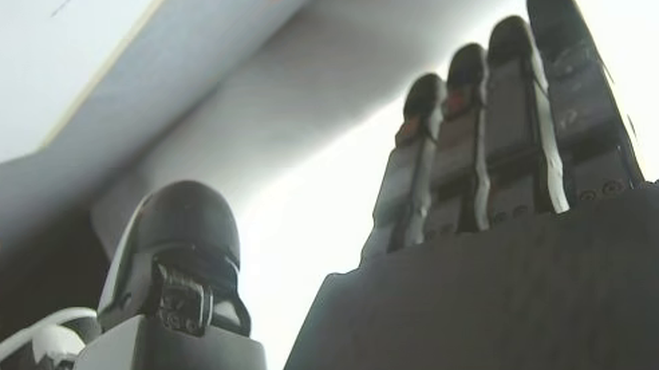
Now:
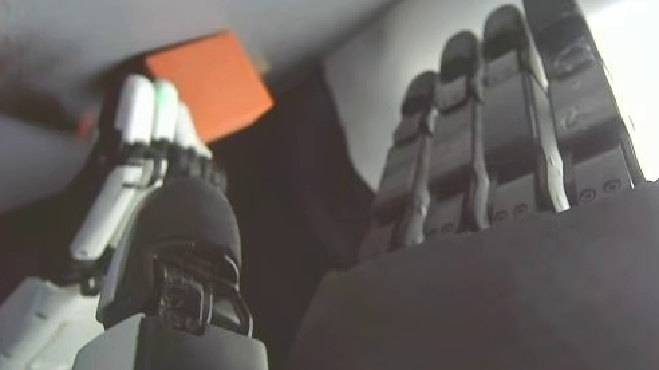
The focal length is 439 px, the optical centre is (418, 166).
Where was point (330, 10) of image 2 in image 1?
[52, 183]
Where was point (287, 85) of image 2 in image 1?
[53, 241]
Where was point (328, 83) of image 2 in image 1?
[98, 234]
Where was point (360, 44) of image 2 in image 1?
[123, 192]
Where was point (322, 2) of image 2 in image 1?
[32, 182]
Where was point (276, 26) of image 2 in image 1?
out of view
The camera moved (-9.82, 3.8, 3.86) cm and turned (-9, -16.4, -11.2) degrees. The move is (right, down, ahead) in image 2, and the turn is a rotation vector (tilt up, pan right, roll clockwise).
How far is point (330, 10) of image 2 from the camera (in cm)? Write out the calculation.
Same point in image 1: (52, 183)
Lens distortion: small
Corrected for the turn = (52, 183) rotated by (9, 16.4, 11.2) degrees = (233, 67)
Shift in x = 233 − 330 = -97 px
Pixels from centre = 233 − 418 = -185 px
Depth = (focal length × move right − pixels from centre × move ahead) / shift = (439 × (-9.82) − (-185) × 3.86) / (-97) = (-4310.98 − (-714.1)) / (-97) = -3596.88 / (-97) = 37.1 cm
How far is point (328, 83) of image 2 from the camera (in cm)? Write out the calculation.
Same point in image 1: (98, 234)
Lens distortion: small
Corrected for the turn = (98, 234) rotated by (9, 16.4, 11.2) degrees = (261, 117)
Shift in x = 261 − 328 = -67 px
Pixels from centre = 261 − 418 = -157 px
Depth = (focal length × move right − pixels from centre × move ahead) / shift = (439 × (-9.82) − (-157) × 3.86) / (-67) = (-4310.98 − (-606.02)) / (-67) = -3704.96 / (-67) = 55.3 cm
